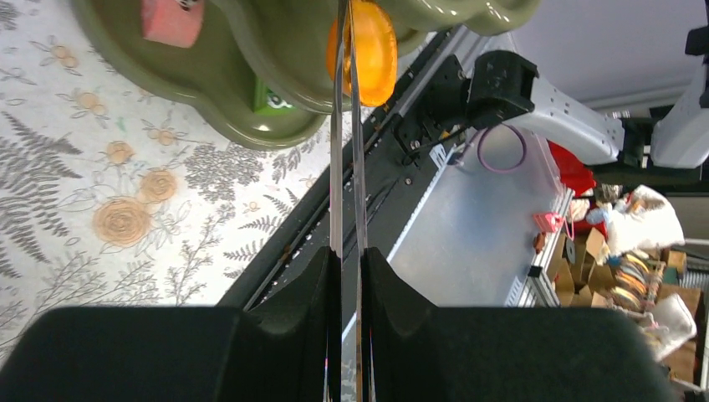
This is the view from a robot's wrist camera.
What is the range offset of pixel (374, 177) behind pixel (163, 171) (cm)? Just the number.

16.8

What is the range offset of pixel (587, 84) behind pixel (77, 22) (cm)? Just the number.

45.5

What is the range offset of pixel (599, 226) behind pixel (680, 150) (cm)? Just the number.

261.3

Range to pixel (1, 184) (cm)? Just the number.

24.9

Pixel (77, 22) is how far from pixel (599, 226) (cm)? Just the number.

365.7

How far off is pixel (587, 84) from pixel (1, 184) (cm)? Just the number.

89.8

